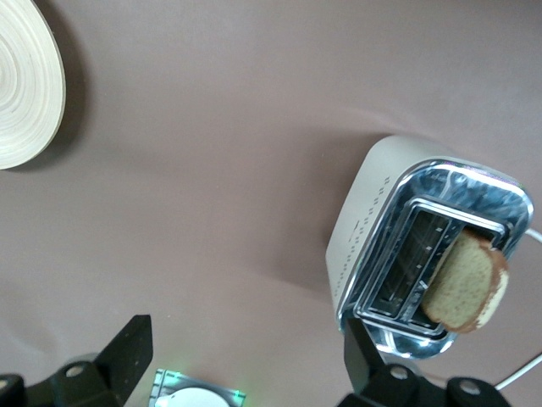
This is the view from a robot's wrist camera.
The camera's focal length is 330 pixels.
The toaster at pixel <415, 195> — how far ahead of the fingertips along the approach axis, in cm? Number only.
17.7
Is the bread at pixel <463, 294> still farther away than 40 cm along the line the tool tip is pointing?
no
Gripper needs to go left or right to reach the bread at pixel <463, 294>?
right
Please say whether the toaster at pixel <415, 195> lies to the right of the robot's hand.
yes
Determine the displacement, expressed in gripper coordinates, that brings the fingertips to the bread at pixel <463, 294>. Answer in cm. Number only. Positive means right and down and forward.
[21.5, 5.6, 17.4]
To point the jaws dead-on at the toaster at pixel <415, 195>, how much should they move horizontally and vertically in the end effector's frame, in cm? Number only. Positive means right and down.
[15.8, -4.9]
